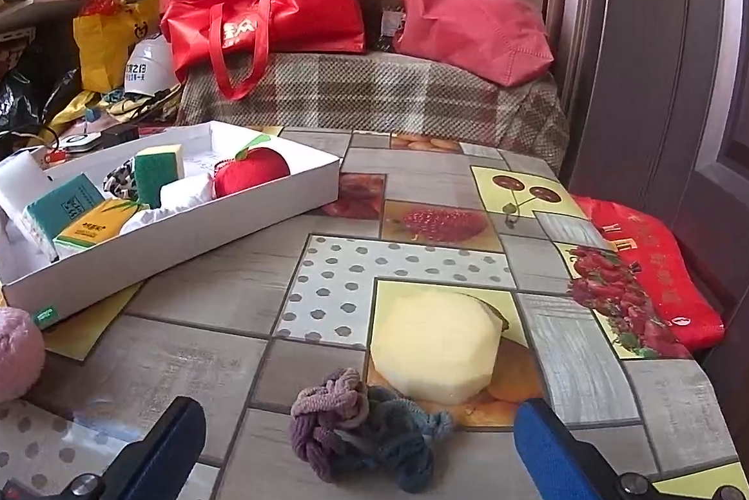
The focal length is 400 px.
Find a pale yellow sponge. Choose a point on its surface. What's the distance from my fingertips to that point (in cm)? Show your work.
Where the fingertips would meet: pixel (363, 398), depth ~ 12.9 cm
Pale yellow sponge: pixel (439, 344), depth ~ 18.3 cm
Forward = object depth - fingertip depth = 18.3 - 12.9 = 5.4 cm
Right of the fingertips ~ 3.7 cm
Down from the fingertips ~ -1.0 cm
Distance = sqrt(forward**2 + right**2 + down**2) = sqrt(5.4**2 + 3.7**2 + (-1.0)**2) = 6.6 cm
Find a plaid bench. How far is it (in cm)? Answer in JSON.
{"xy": [376, 99], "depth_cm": 64.8}
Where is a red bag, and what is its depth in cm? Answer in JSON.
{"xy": [651, 263], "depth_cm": 50.1}
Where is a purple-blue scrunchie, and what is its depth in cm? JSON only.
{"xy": [364, 434], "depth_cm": 15.1}
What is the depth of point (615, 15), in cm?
45.4
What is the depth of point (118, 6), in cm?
66.3
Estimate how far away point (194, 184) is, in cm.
28.6
